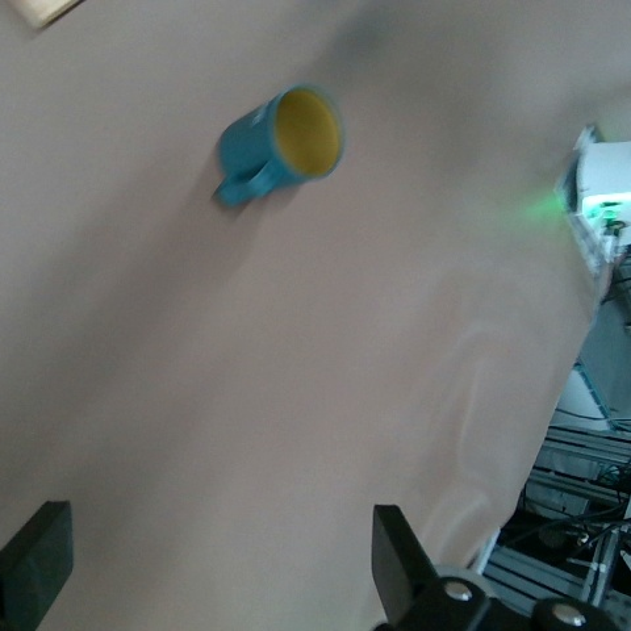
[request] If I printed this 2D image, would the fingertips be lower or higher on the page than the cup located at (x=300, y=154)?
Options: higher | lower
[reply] lower
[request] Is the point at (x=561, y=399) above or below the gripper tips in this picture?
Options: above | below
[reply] above
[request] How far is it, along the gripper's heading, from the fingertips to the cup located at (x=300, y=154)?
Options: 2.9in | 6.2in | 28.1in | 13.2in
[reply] 13.2in
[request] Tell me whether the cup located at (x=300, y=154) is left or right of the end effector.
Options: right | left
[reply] right
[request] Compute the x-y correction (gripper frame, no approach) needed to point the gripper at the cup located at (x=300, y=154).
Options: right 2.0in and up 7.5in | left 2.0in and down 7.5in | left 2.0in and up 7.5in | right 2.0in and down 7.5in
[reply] right 2.0in and up 7.5in
